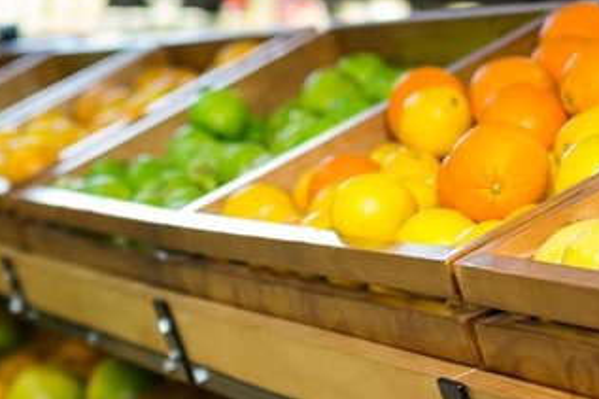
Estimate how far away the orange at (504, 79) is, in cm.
231.6
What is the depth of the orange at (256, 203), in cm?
238.7
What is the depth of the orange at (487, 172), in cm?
198.9
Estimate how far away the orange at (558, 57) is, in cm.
231.6
